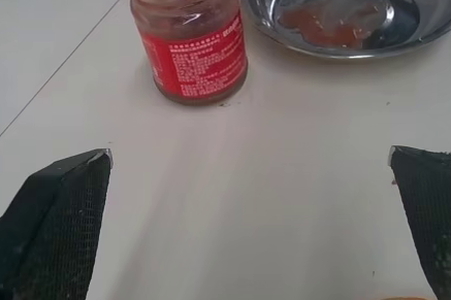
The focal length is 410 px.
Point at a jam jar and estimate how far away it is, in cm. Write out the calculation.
Pixel: (189, 24)
Endpoints: (137, 28), (240, 11)
Apparent size = √((240 − 137)² + (28 − 11)²) = 104 px
Real size ≈ 5.4 cm
Distance = focal length × real size / apparent size = 410 × 5.4 / 104 = 21.3 cm
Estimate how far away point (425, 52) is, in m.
0.247
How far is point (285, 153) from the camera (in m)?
0.214
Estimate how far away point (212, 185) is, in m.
0.208
